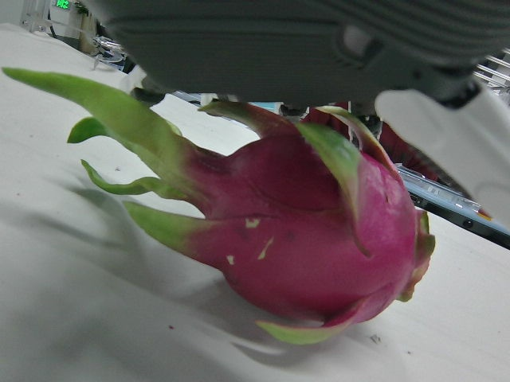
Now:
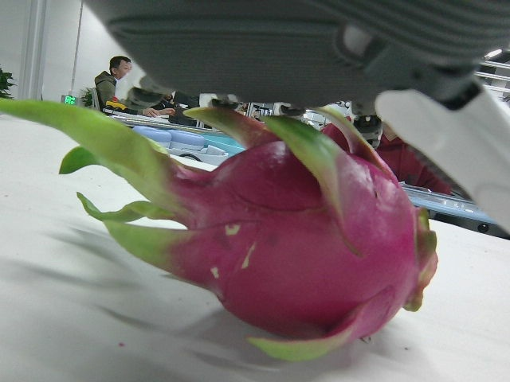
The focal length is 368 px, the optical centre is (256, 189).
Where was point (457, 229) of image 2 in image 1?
[446, 224]
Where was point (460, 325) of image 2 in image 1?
[450, 330]
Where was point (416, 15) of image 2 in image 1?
on the gripper
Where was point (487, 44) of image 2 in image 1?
on the gripper
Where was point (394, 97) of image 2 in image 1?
on the gripper
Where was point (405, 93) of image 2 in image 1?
on the gripper
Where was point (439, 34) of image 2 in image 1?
on the gripper
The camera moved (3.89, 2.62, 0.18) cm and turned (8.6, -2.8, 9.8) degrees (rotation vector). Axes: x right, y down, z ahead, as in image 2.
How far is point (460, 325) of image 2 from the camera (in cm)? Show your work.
Match in image 1: (450, 330)
Lens distortion: small
With the camera's turn undone = (450, 330) rotated by (-8.6, 2.8, -9.8) degrees = (516, 361)
Shift in x = 516 − 460 = 56 px
Pixels from centre = 516 − 256 = 260 px
Depth = (focal length × move right − pixels from centre × move ahead) ÷ shift = (368 × 3.89 − 260 × 0.18) ÷ 56 = (1431.52 − 46.8) ÷ 56 = 1384.72 ÷ 56 = 24.7 cm
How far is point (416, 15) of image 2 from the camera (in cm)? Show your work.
Match in image 1: it moves with the camera, so can't triangulate
Depth ≈ 6.3 cm
